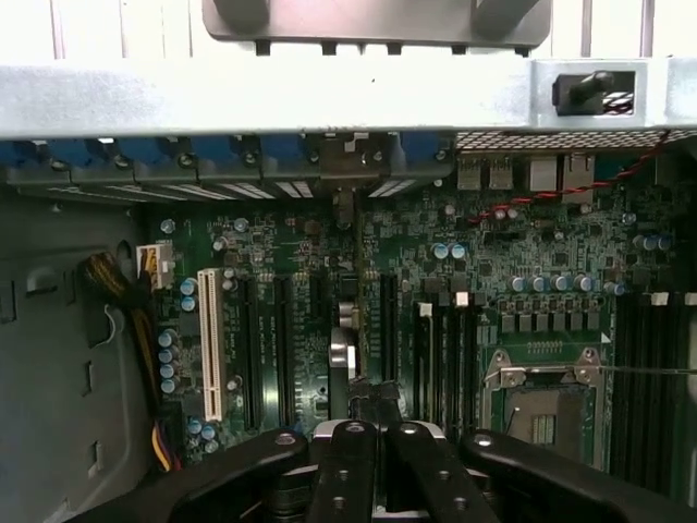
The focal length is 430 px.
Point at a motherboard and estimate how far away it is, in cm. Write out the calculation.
Pixel: (475, 302)
Opposite edges: (160, 319), (617, 312)
Apparent span = √((617 - 160)² + (319 - 312)²) = 457 px
Actual span ≈ 27.4 cm
Depth = focal length · actual span / apparent span = 430 · 27.4 / 457 = 25.8 cm
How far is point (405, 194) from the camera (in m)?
0.248
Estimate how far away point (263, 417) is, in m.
0.256
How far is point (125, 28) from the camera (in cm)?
25.1
